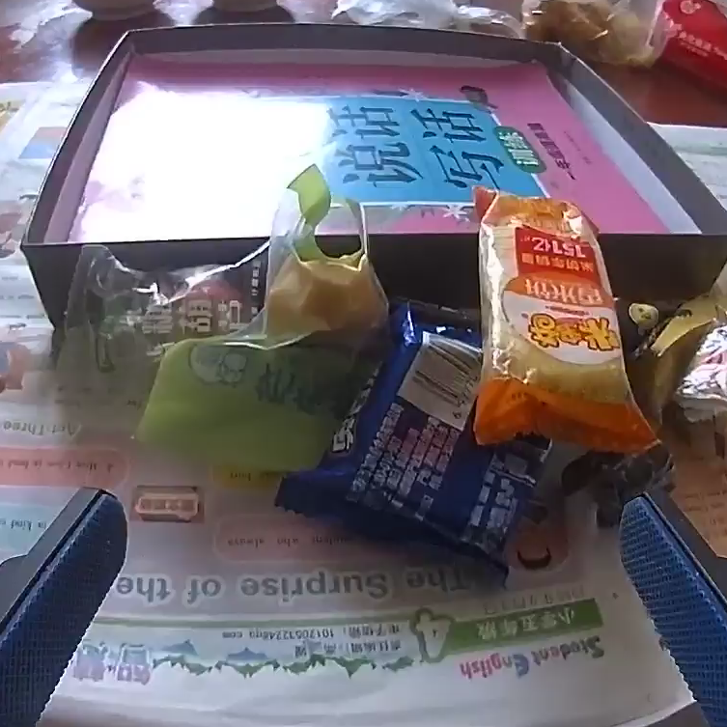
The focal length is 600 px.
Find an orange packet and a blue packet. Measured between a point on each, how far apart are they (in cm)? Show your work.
Orange packet: at (555, 378), depth ~ 13.9 cm
Blue packet: at (405, 470), depth ~ 15.4 cm
Gap across the image ~ 4.4 cm
Depth gap = 15.4 - 13.9 = 1.5 cm
Straight-line distance = sqrt(gap across the image**2 + depth gap**2) = sqrt(4.4**2 + 1.5**2) = 4.6 cm
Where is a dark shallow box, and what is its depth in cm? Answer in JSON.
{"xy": [673, 265], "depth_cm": 24.1}
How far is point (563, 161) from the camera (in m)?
0.317
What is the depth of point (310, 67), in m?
0.364
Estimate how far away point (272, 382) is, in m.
0.174
